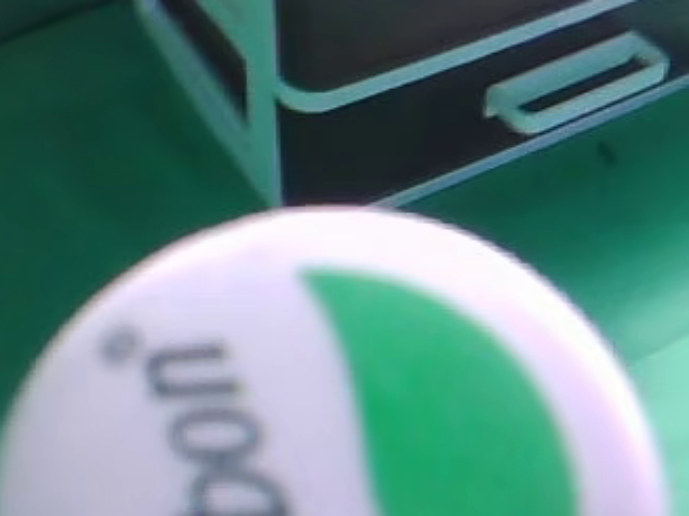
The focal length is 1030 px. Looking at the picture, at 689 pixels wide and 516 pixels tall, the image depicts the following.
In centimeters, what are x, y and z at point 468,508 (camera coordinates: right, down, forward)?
(0.7, 1.5, 6.1)

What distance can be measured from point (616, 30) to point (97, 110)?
29.7 cm

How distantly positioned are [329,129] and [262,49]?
5.1 centimetres

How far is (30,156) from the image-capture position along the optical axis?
0.586 metres

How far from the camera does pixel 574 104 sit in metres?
0.568

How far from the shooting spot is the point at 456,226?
56.0 centimetres

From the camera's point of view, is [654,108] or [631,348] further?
[654,108]

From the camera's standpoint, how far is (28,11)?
2.111 ft

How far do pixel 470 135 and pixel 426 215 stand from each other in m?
0.049

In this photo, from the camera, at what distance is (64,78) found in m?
0.627

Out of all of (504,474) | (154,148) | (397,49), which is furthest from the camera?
(154,148)

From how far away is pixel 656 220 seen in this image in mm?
564

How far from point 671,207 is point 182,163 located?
27.3 centimetres

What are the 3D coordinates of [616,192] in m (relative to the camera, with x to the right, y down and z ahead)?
(0.152, -0.036, 0.577)

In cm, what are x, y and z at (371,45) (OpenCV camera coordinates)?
(1.3, -9.8, 47.9)

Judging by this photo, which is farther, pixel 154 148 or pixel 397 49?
pixel 154 148

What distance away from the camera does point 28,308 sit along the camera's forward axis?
518mm

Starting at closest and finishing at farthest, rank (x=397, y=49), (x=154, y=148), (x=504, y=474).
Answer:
(x=504, y=474)
(x=397, y=49)
(x=154, y=148)

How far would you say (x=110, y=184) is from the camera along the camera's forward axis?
0.574 m

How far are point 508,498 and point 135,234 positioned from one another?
0.504m

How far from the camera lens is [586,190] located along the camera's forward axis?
0.578 metres

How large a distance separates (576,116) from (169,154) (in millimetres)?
233
